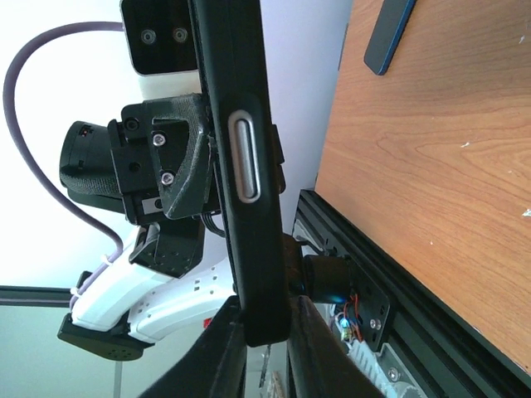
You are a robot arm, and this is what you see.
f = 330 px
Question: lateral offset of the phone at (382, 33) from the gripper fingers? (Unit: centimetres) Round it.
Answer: right: 15

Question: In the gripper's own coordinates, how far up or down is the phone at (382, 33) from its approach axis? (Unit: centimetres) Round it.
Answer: up: 7

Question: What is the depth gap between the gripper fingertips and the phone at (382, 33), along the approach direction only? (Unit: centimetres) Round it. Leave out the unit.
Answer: 40

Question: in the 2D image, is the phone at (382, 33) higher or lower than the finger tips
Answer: higher

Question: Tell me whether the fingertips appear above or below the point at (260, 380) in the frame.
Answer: above

